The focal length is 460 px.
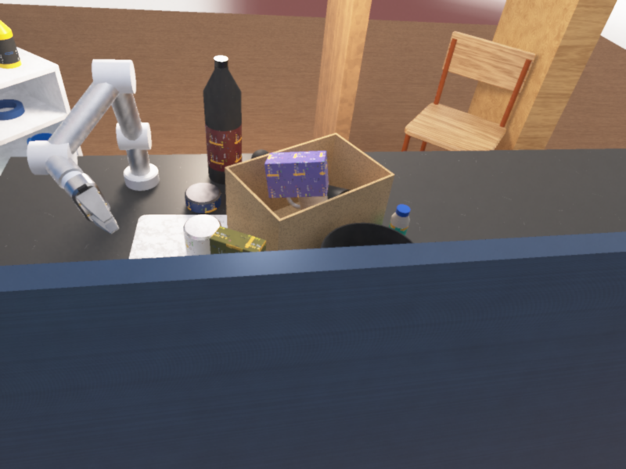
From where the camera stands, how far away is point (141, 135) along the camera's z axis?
1.059m

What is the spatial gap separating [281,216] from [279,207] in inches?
1.18

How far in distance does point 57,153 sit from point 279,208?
489mm

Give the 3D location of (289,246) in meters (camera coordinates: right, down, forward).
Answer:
(-0.047, 0.024, 0.911)

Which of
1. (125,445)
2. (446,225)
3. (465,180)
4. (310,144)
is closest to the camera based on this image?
(125,445)

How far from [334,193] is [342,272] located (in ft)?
2.512

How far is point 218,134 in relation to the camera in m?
1.101

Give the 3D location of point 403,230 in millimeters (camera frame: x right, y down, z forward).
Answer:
(204, -10, 1045)

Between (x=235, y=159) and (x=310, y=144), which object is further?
(x=235, y=159)

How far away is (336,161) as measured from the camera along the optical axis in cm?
113.6

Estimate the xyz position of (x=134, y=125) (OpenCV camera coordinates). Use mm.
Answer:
(-392, -239, 1013)

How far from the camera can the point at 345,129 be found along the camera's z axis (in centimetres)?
234.4

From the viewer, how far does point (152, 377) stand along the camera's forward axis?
328 millimetres

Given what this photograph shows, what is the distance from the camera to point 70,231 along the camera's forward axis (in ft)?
3.331

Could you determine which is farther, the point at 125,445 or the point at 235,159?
the point at 235,159

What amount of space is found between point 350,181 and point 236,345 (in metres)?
0.840

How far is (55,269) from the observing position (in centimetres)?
26.5

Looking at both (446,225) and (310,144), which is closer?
(310,144)

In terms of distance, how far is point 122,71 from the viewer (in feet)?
2.855

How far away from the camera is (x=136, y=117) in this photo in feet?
3.285

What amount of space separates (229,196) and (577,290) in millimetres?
755

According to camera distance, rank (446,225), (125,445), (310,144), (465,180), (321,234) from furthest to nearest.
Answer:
(465,180)
(446,225)
(310,144)
(321,234)
(125,445)

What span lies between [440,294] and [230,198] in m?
0.730
